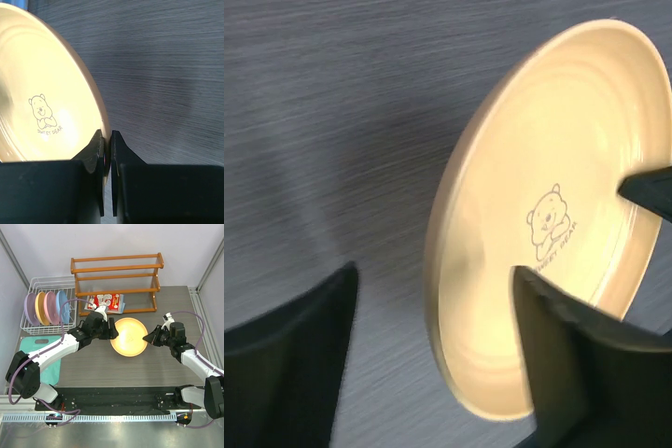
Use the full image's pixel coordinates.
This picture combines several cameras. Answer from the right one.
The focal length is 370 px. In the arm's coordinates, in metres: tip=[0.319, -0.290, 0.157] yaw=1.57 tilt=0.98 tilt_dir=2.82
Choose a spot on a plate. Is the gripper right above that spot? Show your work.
Plate: at (559, 214)
Spot straight below the gripper: (438, 270)
Gap right in the image: about 0.087 m
Gap up in the image: about 0.026 m
Image right, in the arm's axes = (cos(yaw), sin(yaw)) = (cos(1.57), sin(1.57)) = (0.001, 1.000)
Image up, in the arm's axes = (-sin(yaw), cos(yaw)) = (-1.000, 0.001)
Move = gap right * image right + gap up * image up = 0.087 * (0.001, 1.000) + 0.026 * (-1.000, 0.001) = (-0.026, 0.087) m
Goal = tip + move = (0.319, -0.290) + (-0.026, 0.087) = (0.293, -0.203) m
Length of the move = sqrt((-0.026)^2 + 0.087^2) = 0.091 m
Lined up (within 0.02 m)? 0.091 >= 0.02, so no
